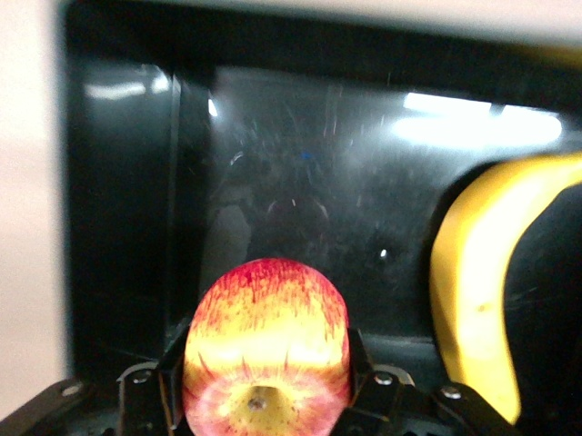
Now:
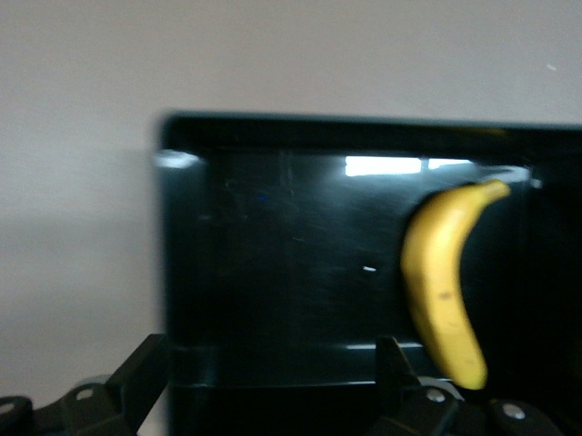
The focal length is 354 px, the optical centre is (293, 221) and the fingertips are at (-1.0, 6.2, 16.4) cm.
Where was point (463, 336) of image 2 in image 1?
[497, 365]
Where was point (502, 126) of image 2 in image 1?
out of view
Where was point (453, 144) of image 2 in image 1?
[539, 88]
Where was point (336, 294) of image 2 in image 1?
[333, 280]
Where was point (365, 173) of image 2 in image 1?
[399, 122]
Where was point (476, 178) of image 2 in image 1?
[558, 149]
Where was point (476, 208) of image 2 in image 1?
[548, 189]
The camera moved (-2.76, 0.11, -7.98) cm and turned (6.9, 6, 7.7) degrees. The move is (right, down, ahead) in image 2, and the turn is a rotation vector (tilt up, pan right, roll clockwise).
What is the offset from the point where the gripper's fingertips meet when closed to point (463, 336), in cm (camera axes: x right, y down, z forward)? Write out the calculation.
Same point in image 1: (497, 365)
Lens distortion: small
Without the rotation = (497, 365) rotated by (-6.9, -6, -7.7) degrees = (479, 381)
Disparity in y = 381 - 336 = 45 px
Pixels from centre = 381 - 221 = 160 px
Depth = (focal length * move down - pixels from centre * move ahead) / disparity = (354 * 0.11 - 160 * (-7.98)) / 45 = (38.94 - (-1276.8)) / 45 = 1315.74 / 45 = 29.2 cm
Right of the camera: about 14.2 cm
Down from the camera: about 9.6 cm
Offset = (right, down, depth) - fingertips = (14.2, 9.6, 29.2) - (-1.0, 6.2, 16.4) = (15.2, 3.4, 12.8) cm
Between the fingers? no
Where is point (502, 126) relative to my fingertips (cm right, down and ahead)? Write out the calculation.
Same point in image 1: out of view, so can't triangulate
Depth by eye: about 22.0 cm
Right of the camera = (x - centre x) * depth / focal length = (502 - 293) * 22.0 / 354 = 13.0 cm
Down from the camera = (y - centre y) * depth / focal length = (126 - 221) * 22.0 / 354 = -5.9 cm
Offset = (right, down, depth) - fingertips = (13.0, -5.9, 22.0) - (-1.0, 6.2, 16.4) = (14.0, -12.1, 5.6) cm
Between the fingers? no
